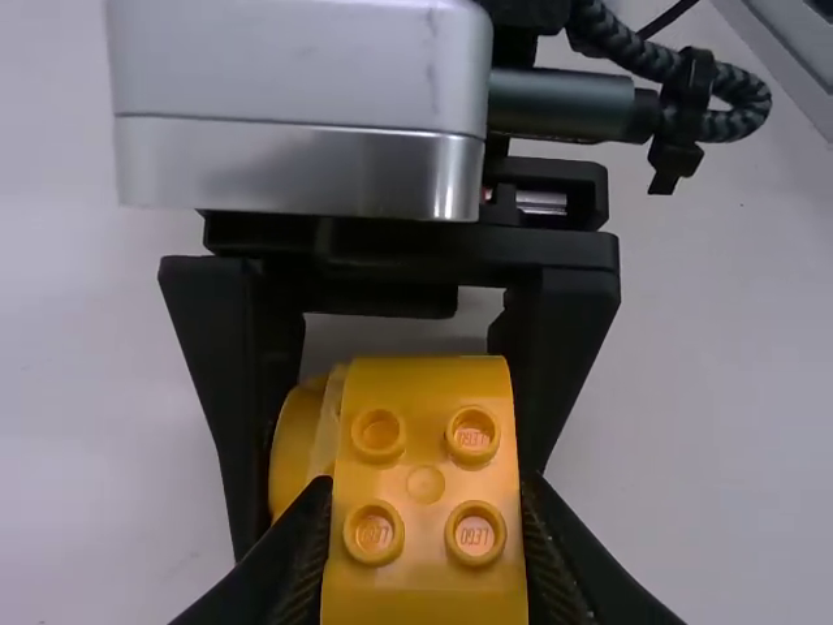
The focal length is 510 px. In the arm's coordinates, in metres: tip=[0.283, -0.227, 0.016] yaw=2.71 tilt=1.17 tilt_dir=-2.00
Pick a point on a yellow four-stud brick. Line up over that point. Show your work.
Yellow four-stud brick: pixel (426, 483)
Where the gripper would land: (430, 501)
Error right in the picture ≈ -0.001 m
Error up in the picture ≈ 0.000 m
Picture right, in the arm's axes = (cos(yaw), sin(yaw)) = (cos(2.71), sin(2.71)) = (-0.908, 0.418)
Picture up, in the arm's axes = (-sin(yaw), cos(yaw)) = (-0.418, -0.908)
Move = error right × picture right + error up × picture up = -0.001 × (-0.908, 0.418) + 0.000 × (-0.418, -0.908) = (0.001, 0.000) m
New position = tip + move = (0.283, -0.227) + (0.001, 0.000) = (0.284, -0.227) m
Length of the move = √(0.001² + 0.000²) = 0.001 m
Lined up before moving (within 0.02 m)? 0.001 < 0.02, so yes
